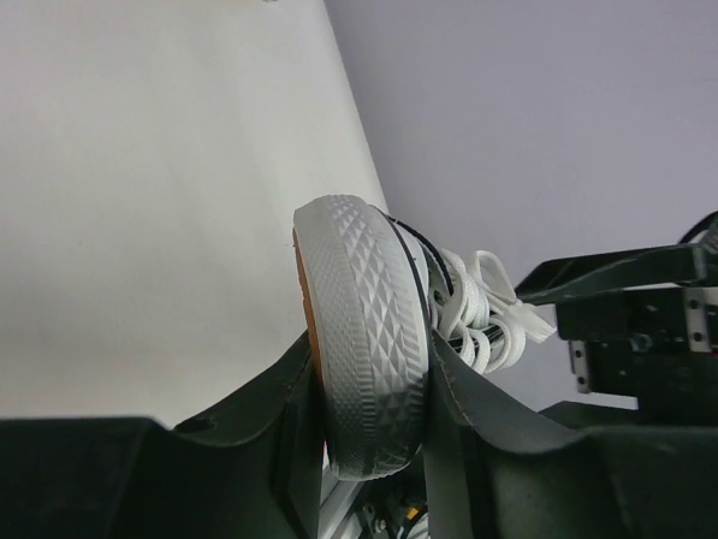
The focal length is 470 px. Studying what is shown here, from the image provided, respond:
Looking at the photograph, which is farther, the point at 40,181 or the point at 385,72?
the point at 385,72

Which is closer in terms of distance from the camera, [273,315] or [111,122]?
[111,122]

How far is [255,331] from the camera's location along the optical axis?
1.253 ft

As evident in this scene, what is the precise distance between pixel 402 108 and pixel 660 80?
0.363 metres

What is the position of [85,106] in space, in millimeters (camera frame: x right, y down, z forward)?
(-168, -100, 292)

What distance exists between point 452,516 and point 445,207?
2.384 feet

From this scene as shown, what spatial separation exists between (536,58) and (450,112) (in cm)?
14.3

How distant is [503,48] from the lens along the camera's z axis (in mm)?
688

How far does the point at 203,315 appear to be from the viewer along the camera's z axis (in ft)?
1.102

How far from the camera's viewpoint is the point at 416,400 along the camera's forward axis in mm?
108

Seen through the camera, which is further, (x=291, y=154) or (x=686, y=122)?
(x=686, y=122)

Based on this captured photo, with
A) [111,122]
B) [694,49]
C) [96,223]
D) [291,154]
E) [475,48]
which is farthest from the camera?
[475,48]

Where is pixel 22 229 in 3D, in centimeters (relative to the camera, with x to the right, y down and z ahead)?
(-17.1, -2.0, 24.0)

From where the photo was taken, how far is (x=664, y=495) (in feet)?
0.097

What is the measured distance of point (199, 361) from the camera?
12.68 inches

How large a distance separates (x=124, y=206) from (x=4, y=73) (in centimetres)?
8.8

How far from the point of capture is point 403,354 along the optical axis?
0.106 meters

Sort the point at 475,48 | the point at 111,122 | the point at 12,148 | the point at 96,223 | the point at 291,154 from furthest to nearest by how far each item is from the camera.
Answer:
the point at 475,48 > the point at 291,154 > the point at 111,122 > the point at 96,223 > the point at 12,148

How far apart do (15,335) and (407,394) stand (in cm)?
21.2

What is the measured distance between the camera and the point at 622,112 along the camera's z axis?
64.1 cm

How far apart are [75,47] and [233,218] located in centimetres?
15.5

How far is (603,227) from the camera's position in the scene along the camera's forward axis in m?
0.678

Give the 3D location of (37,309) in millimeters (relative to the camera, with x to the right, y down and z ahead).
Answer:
(-161, 20, 237)
